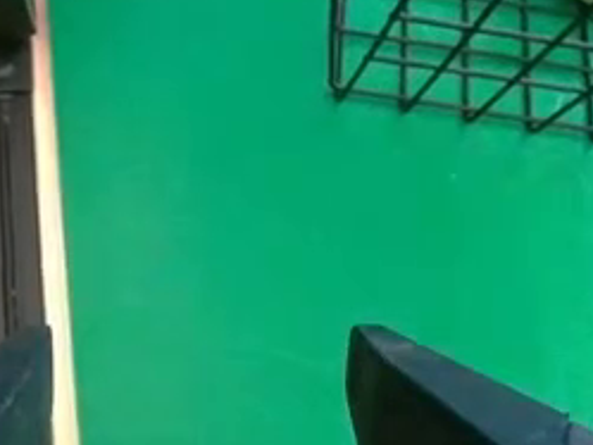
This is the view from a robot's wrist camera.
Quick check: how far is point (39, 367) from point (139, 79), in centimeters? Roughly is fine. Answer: Somewhere around 23 cm.
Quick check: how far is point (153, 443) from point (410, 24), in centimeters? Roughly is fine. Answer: Somewhere around 20 cm.
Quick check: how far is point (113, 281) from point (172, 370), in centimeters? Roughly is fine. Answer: Somewhere around 4 cm.
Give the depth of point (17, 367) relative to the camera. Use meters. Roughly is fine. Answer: 0.08 m, roughly.
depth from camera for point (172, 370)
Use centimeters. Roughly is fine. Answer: I'd estimate 26 cm.
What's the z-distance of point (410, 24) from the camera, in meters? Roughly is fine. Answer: Its depth is about 0.34 m.
